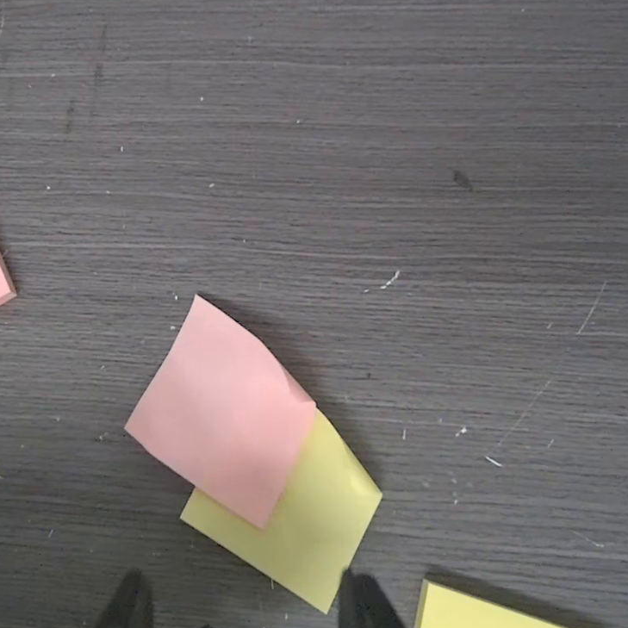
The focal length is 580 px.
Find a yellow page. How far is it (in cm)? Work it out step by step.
Position in the image: (301, 526)
Edge pixels: (251, 565), (338, 434)
Size in pixels = √((338 - 251)² + (565 - 434)²) = 157 px
Actual size ≈ 6.7 cm
Distance = focal length · actual size / size in pixels = 580 · 6.7 / 157 = 24.8 cm
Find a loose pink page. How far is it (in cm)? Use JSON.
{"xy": [220, 410], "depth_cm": 26.5}
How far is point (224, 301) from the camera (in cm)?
29.1
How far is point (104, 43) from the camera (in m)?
0.328
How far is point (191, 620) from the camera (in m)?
0.264
